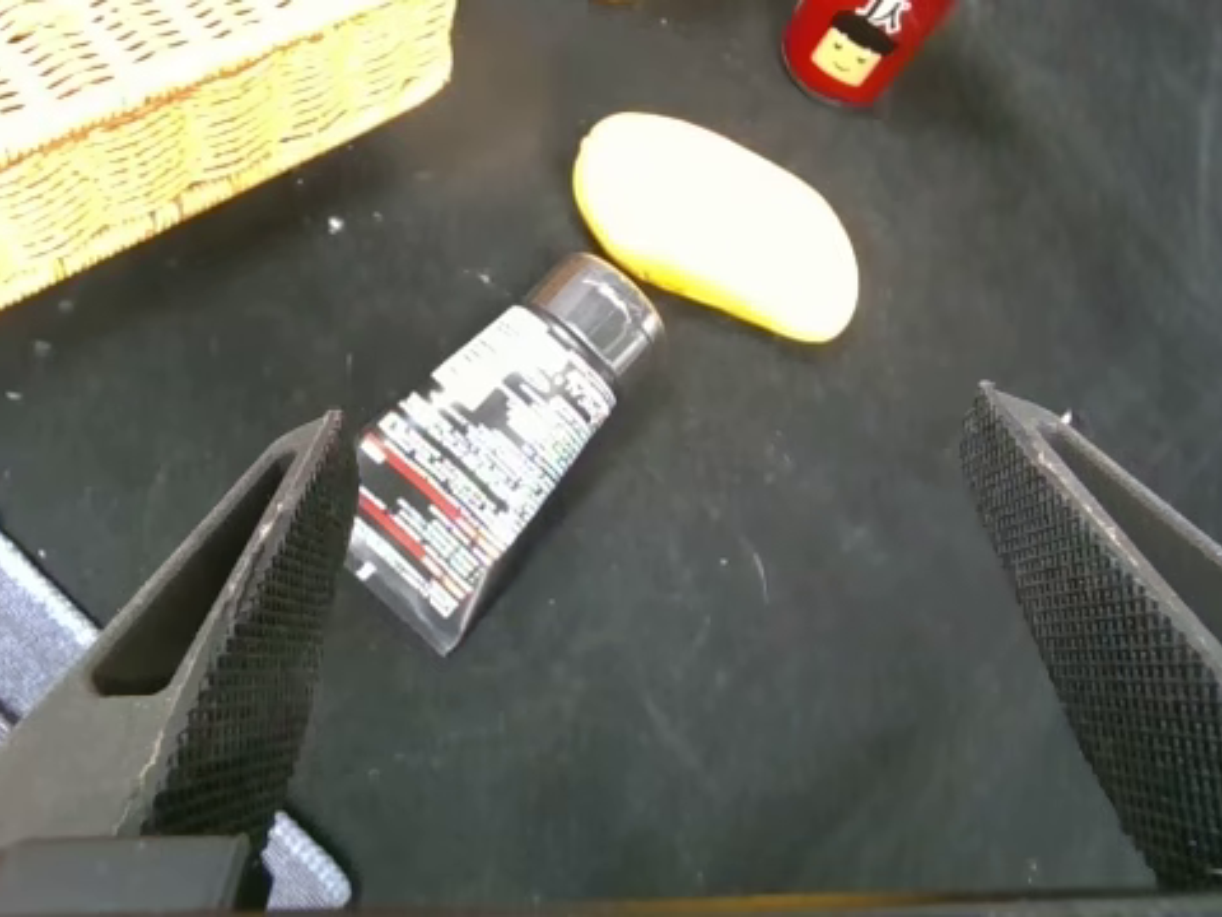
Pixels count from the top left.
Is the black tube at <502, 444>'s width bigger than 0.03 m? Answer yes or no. yes
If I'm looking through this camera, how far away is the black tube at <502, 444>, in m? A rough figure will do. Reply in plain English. The distance between the lens and the black tube at <502, 444> is 0.26 m.
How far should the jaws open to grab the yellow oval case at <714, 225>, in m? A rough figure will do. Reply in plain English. Side to side, the width of the yellow oval case at <714, 225> is about 0.06 m.
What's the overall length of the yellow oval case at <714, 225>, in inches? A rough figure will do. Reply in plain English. The longest side of the yellow oval case at <714, 225> is approximately 5 in.
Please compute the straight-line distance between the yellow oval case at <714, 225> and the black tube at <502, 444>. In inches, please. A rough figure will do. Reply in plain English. A string stretched from the yellow oval case at <714, 225> to the black tube at <502, 444> would measure 5 in.
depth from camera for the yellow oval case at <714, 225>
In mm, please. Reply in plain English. The camera is separated from the yellow oval case at <714, 225> by 300 mm.
